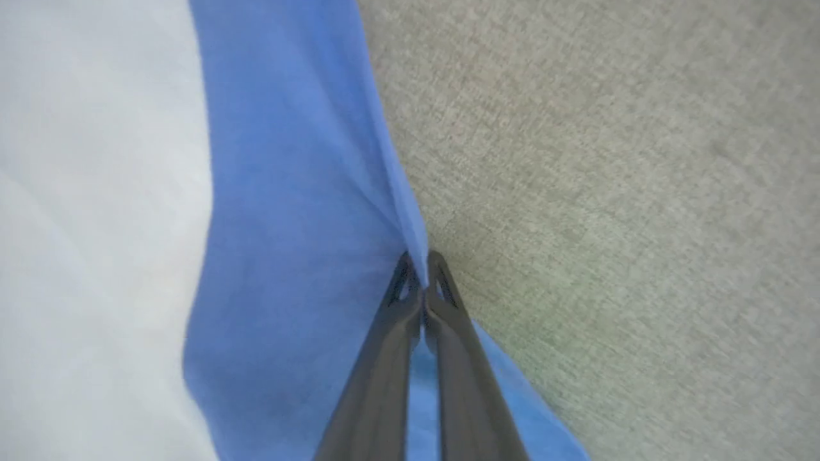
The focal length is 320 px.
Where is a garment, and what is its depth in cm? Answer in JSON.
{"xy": [317, 223], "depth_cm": 9.1}
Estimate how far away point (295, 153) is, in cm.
8.8
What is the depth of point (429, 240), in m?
0.089
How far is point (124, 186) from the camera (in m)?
0.088
